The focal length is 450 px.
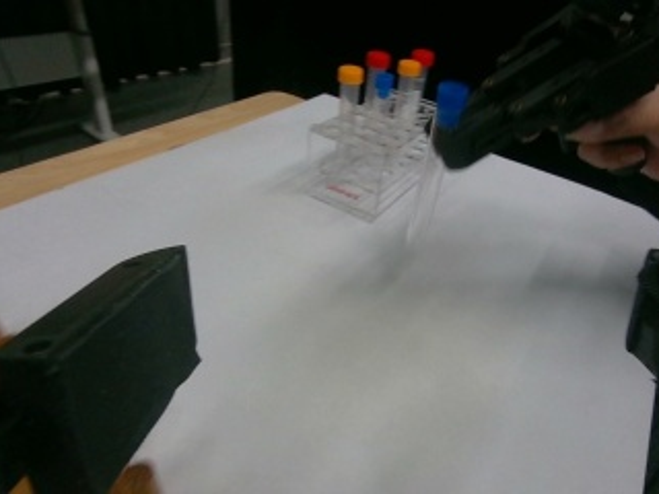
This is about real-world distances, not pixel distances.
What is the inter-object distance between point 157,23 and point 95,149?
207.5cm

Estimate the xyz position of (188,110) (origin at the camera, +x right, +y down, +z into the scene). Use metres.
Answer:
(-0.644, -0.632, 2.124)

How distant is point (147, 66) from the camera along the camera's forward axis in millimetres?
2328

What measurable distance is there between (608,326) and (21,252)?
45.6cm

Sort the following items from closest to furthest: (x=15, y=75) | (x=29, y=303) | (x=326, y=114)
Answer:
(x=29, y=303)
(x=326, y=114)
(x=15, y=75)

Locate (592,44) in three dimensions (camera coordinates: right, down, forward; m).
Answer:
(0.139, -0.108, 0.225)

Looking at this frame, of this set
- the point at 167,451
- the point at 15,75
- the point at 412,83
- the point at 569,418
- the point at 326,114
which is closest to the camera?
the point at 167,451

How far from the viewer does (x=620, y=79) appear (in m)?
0.207

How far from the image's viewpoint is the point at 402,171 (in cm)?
49.7

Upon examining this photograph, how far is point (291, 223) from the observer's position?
0.415 m

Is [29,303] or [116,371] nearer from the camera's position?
[116,371]

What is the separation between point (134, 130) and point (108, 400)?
6.758 feet

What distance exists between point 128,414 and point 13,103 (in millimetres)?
2360

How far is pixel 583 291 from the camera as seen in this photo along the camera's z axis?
366 millimetres

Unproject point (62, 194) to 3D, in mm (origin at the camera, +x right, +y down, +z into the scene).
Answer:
(-238, -47, 422)

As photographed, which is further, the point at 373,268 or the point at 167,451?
the point at 373,268

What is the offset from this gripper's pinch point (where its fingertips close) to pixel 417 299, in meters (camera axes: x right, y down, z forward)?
(0.050, 0.034, 0.235)

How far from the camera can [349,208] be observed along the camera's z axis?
17.32 inches

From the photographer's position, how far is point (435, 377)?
0.289 metres

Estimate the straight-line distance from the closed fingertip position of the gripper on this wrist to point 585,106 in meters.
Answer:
0.172

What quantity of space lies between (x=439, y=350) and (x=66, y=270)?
27.8 centimetres

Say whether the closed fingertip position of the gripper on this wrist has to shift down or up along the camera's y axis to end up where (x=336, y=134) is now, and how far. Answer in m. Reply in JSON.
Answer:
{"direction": "up", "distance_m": 0.111}

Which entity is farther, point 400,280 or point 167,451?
point 400,280

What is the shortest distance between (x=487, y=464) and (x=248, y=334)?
169 millimetres

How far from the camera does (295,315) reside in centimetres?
32.5

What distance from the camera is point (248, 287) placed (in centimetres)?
34.6

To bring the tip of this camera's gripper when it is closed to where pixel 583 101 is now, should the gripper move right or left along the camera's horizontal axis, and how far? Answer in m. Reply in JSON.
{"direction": "right", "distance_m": 0.110}
